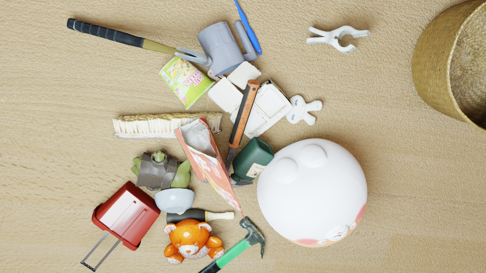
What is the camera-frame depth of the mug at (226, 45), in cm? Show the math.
Edge pixels: (213, 24), (234, 69)
True size across the view ≈ 12.0 cm
Size in the image = √((234 − 213)² + (69 − 24)²) = 50 px
Focal length ≈ 350 px
Distance from the camera = focal length × true size ÷ size in the image = 350 × 12.0 ÷ 50 = 84.0 cm
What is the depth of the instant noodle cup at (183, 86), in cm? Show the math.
Edge pixels: (167, 62), (201, 97)
True size across the view ≈ 11.7 cm
Size in the image = √((201 − 167)² + (97 − 62)²) = 49 px
Distance from the camera = focal length × true size ÷ size in the image = 350 × 11.7 ÷ 49 = 83.6 cm
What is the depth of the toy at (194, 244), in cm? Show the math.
Edge pixels: (164, 250), (225, 250)
True size across the view ≈ 16.3 cm
Size in the image = 225 − 164 = 61 px
Distance from the camera = focal length × true size ÷ size in the image = 350 × 16.3 ÷ 61 = 93.5 cm
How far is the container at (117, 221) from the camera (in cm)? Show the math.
Edge pixels: (142, 190), (89, 268)
True size across the view ≈ 24.8 cm
Size in the image = √((142 − 89)² + (268 − 190)²) = 94 px
Distance from the camera = focal length × true size ÷ size in the image = 350 × 24.8 ÷ 94 = 92.3 cm
